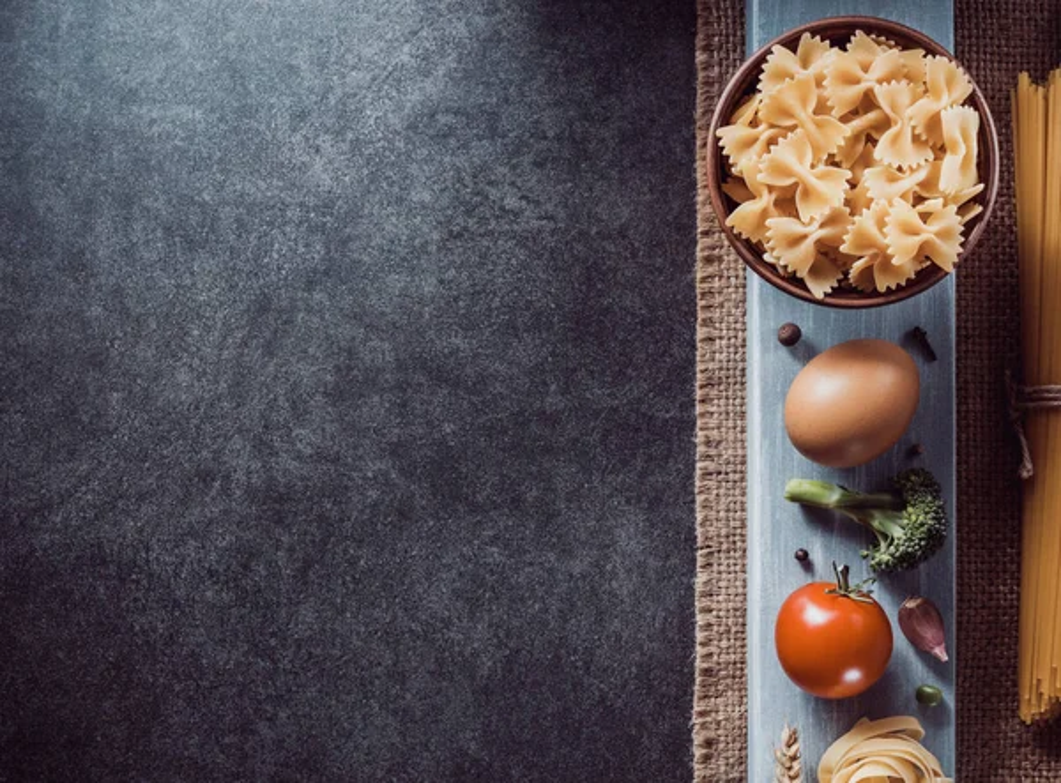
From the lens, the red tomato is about 611 mm away.
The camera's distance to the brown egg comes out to 600 mm.
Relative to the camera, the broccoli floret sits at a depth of 635 mm.
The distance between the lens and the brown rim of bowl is 609 mm.
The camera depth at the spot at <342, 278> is 786 mm.
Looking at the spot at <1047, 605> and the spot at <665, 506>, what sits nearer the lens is the spot at <1047, 605>.
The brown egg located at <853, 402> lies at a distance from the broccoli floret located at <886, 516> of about 63 mm.
